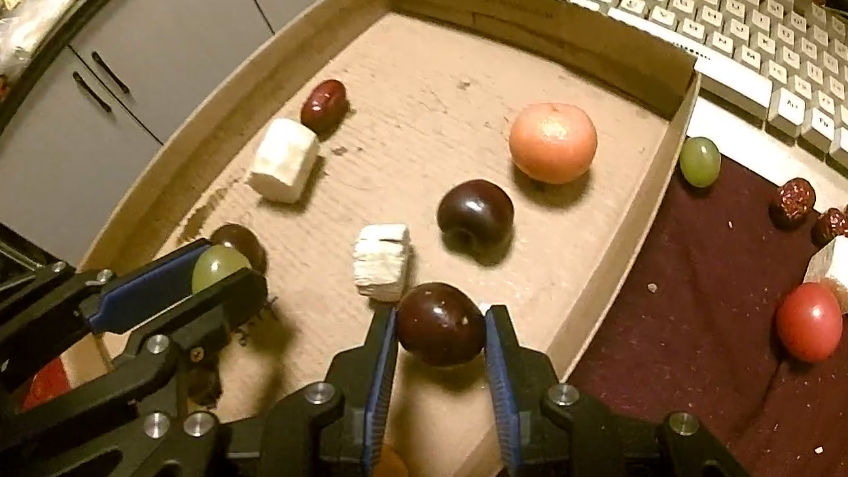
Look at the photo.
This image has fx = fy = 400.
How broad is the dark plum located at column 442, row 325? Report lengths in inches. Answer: About 1.0in, judging by the image.
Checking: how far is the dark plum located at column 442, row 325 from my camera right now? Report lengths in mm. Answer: It's 107mm away.
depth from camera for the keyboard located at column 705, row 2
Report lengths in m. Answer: That's 0.177m.
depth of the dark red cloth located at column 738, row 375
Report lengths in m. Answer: The camera is 0.122m from the dark red cloth located at column 738, row 375.
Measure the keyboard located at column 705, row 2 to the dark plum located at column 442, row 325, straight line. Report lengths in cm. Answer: roughly 23.6cm
